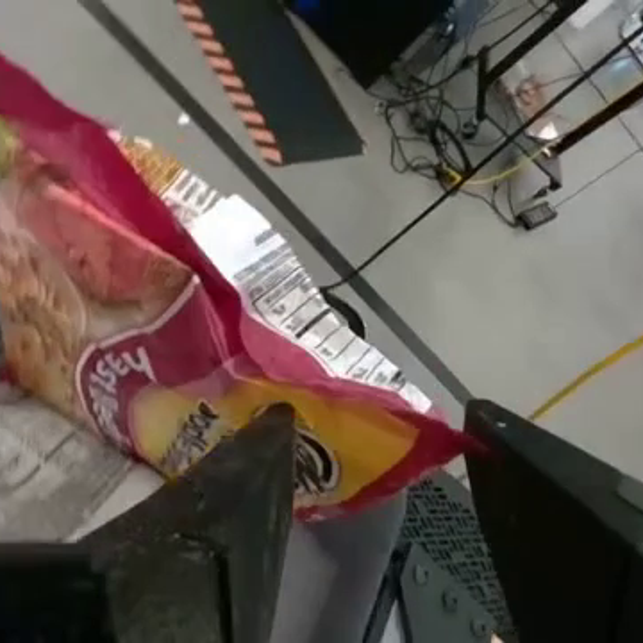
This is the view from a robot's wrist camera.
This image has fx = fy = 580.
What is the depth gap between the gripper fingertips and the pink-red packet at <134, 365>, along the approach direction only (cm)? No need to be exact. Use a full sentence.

Along the tool axis, the pink-red packet at <134, 365> sits beyond the tool tip by 3 cm.

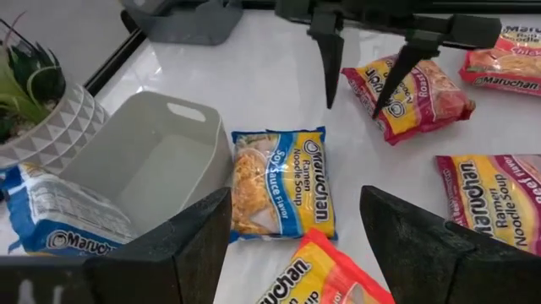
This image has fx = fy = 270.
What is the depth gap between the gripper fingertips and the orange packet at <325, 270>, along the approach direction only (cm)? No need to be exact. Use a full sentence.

Along the tool axis, the orange packet at <325, 270> sits beyond the tool tip by 10 cm.

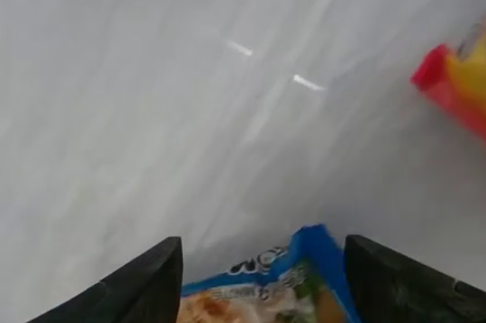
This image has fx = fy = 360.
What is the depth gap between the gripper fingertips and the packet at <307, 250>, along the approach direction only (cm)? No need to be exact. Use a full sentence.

Along the tool axis, the packet at <307, 250> sits beyond the tool tip by 1 cm.

